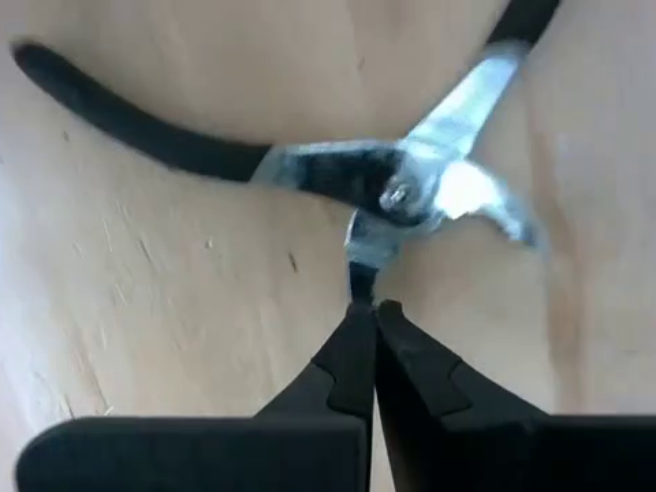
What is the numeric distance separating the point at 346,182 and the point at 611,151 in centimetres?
7.5

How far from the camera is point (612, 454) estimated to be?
35 millimetres

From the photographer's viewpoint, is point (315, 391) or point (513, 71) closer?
point (315, 391)

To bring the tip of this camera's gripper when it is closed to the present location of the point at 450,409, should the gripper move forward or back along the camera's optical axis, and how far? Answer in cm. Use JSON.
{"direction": "back", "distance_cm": 5.0}

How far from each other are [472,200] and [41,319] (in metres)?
0.138

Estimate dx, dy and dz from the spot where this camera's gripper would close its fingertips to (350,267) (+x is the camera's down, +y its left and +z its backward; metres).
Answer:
(-0.014, 0.005, -0.024)

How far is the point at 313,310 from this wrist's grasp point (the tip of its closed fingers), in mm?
32

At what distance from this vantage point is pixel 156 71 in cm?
12.4

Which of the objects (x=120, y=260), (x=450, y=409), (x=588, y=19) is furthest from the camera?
(x=120, y=260)

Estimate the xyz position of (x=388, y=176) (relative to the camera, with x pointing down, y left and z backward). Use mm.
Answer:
(-19, -17, -125)

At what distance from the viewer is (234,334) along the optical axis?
140 mm

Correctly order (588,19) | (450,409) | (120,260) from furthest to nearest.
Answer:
(120,260), (588,19), (450,409)

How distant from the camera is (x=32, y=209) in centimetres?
13.4

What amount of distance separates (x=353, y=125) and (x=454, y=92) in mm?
29

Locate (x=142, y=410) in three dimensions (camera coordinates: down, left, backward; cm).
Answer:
(5.5, 6.2, -14.7)

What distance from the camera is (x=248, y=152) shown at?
0.127m

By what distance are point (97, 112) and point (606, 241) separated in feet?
0.497

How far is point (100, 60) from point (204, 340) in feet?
0.285

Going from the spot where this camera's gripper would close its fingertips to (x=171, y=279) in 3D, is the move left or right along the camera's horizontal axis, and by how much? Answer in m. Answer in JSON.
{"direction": "left", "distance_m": 0.060}

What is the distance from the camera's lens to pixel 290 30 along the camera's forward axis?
120mm

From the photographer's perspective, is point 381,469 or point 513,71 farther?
point 381,469

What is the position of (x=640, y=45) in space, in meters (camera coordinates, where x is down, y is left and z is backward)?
(-0.054, -0.084, -0.117)

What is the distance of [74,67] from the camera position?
0.124 metres

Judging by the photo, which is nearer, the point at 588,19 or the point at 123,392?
the point at 588,19

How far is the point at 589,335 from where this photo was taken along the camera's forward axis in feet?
0.442

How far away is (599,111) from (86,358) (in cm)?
17.2

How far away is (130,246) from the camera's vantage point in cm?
13.5
